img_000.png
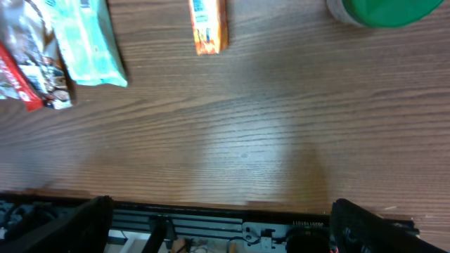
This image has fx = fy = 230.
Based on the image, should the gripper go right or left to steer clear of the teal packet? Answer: Right.
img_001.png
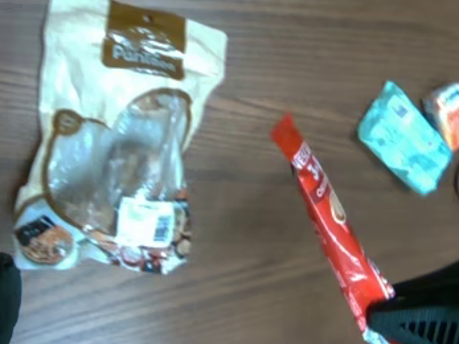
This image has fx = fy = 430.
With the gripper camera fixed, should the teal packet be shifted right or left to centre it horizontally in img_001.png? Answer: Left.
